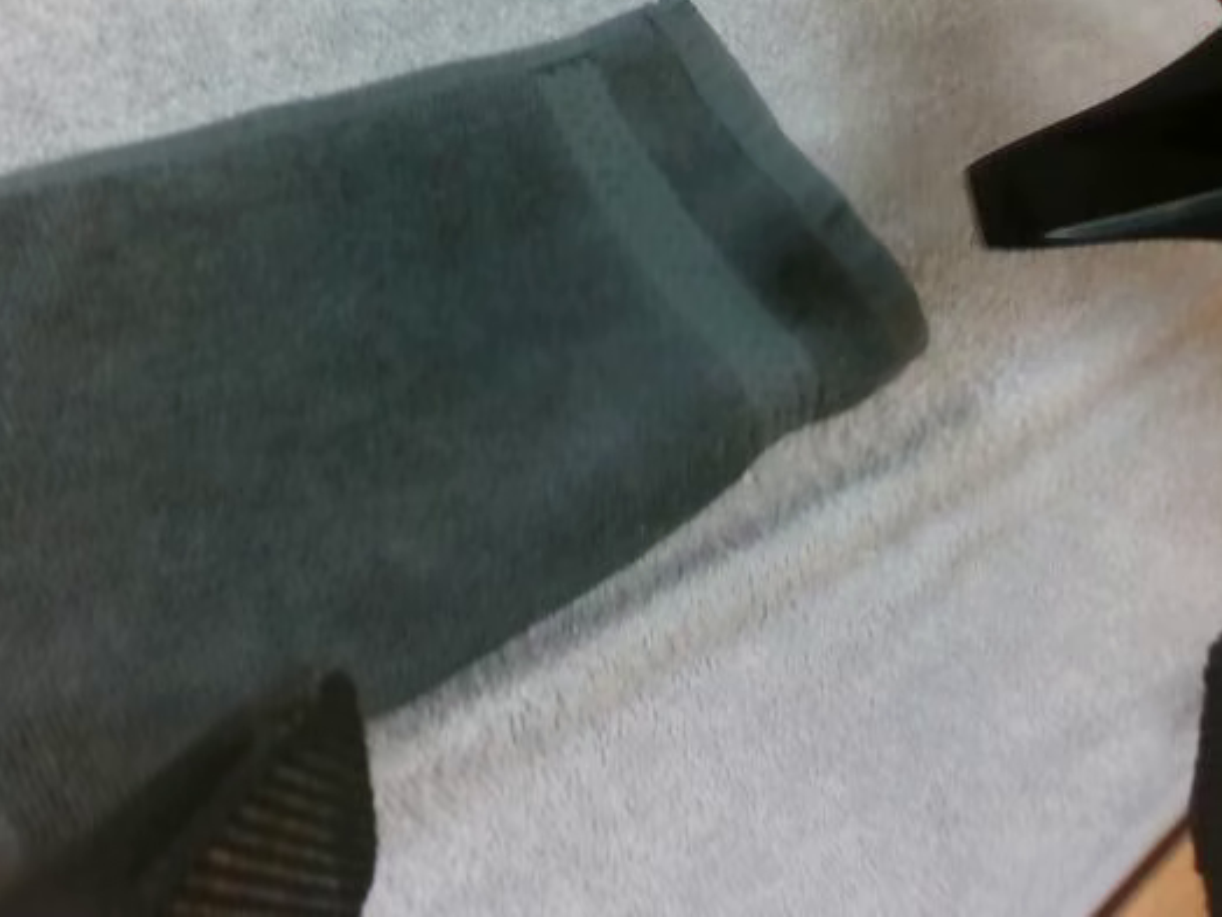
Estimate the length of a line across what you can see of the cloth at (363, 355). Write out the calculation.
Physical span ≈ 15.5 cm
Opposite edges: (264, 112), (484, 652)
Span in pixels = √((484 - 264)² + (652 - 112)²) = 583 px
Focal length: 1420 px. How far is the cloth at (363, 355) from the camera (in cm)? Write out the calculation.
Distance from the camera = focal length × physical span / span in pixels = 1420 × 15.5 / 583 = 37.8 cm
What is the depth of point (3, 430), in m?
0.321
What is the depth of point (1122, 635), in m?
0.475
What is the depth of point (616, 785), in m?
0.364
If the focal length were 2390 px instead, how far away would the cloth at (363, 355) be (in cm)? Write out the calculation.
Distance from the camera = focal length × physical span / span in pixels = 2390 × 15.5 / 583 = 63.5 cm
